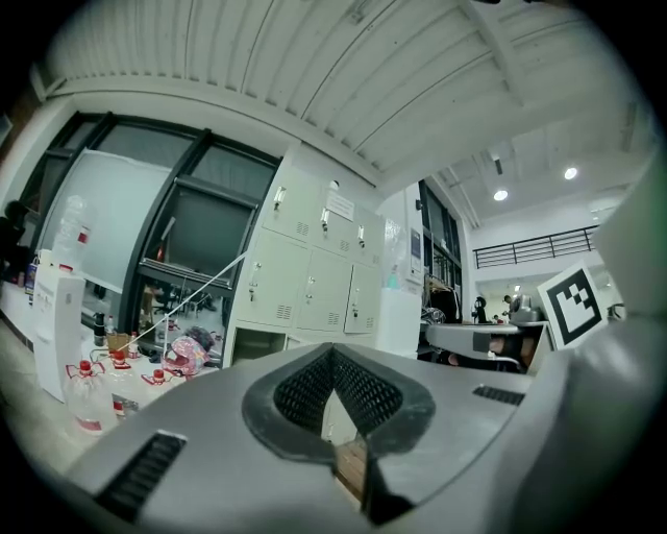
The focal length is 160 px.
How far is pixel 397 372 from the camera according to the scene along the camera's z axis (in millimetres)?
64

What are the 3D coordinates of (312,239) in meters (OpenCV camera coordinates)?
(-0.112, -0.152, 0.860)

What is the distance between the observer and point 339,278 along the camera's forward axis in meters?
0.922

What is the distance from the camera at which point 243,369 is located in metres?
0.065

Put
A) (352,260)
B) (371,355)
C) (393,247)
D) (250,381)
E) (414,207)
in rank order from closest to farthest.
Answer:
(250,381)
(371,355)
(352,260)
(393,247)
(414,207)

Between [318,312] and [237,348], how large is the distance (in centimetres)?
57.3

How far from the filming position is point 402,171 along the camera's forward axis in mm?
1665

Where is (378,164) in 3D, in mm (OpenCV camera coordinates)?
(627, -1384, 1866)

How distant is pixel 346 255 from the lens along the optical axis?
0.976 meters

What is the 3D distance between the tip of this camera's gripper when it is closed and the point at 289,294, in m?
0.682

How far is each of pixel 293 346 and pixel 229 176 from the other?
1.712 metres

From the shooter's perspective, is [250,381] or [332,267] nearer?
[250,381]

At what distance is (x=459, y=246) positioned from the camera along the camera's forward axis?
4.600 metres

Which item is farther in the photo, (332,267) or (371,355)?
(332,267)

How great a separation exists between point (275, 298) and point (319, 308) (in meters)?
0.241

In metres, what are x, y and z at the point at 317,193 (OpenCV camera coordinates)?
(-0.092, -0.451, 0.917)

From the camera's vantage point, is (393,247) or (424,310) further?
(424,310)

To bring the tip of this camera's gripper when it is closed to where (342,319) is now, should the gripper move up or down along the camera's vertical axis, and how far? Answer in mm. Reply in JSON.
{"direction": "down", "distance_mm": 258}

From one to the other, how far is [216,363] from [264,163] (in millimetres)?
2086

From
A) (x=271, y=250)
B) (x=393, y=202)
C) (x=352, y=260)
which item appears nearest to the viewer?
(x=271, y=250)

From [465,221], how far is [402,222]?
476.6 cm

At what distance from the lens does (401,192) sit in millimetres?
2399

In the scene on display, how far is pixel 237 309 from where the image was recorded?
2.009 feet

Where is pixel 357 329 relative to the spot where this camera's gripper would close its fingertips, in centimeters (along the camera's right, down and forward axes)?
(15.3, 33.9, 83.5)

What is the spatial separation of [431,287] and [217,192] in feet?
10.551

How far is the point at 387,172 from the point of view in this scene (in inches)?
74.15

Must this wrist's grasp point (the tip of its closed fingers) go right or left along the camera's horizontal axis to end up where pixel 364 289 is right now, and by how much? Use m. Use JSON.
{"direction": "right", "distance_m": 0.202}
